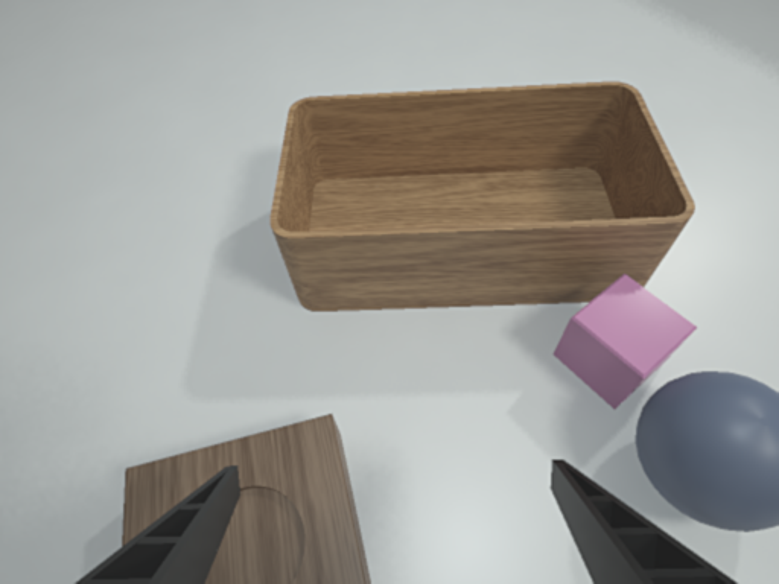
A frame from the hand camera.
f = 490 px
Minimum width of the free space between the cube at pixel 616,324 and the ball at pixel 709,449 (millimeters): 6
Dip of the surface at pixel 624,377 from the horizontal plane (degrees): 90
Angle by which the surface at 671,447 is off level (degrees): 62
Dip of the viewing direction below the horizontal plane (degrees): 56
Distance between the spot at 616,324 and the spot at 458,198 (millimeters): 127
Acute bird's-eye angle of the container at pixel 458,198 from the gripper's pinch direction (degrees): 0
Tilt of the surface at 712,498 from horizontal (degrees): 65
